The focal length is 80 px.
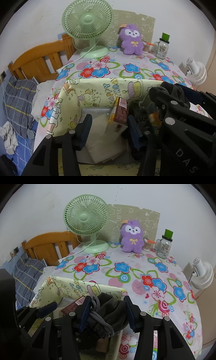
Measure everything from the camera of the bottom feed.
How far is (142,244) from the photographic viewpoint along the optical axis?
43.1 cm

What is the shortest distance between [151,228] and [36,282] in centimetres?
104.1

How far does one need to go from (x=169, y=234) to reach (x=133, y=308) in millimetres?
489

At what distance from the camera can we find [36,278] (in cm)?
57.7

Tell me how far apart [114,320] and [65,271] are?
1.095 feet

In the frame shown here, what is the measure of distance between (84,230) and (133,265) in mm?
282

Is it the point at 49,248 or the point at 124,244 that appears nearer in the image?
the point at 124,244

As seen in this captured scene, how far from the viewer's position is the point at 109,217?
1.483 feet

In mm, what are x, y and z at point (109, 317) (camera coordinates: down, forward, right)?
(47, 88, 2)

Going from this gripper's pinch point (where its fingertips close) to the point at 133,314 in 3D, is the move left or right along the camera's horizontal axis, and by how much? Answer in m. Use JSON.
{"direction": "right", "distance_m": 0.026}

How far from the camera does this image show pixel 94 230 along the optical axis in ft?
1.161

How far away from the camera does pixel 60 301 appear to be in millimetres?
225

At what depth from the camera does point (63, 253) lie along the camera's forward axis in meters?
0.667

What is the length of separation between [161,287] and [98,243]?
0.429 metres

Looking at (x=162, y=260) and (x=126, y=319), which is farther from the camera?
(x=162, y=260)

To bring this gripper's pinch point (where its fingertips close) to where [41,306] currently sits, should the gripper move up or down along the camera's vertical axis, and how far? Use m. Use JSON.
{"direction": "down", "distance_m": 0.036}

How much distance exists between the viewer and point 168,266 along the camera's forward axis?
1.244ft

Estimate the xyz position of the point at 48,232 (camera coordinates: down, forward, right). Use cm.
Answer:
(-41.0, 54.2, -54.9)

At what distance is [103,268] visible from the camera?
35.8 cm

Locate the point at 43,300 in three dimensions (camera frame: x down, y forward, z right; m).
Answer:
(0.059, 0.157, -0.159)

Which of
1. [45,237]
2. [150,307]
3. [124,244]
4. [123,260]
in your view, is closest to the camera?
[150,307]

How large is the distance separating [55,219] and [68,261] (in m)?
0.456

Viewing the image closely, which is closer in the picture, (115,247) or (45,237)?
(115,247)

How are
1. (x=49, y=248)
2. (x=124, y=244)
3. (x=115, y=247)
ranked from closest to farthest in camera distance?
(x=124, y=244) → (x=115, y=247) → (x=49, y=248)

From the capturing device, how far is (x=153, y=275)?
0.325m

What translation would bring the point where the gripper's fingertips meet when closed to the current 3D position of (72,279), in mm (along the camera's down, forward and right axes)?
(-30, 44, -78)

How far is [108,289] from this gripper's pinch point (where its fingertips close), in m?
0.036
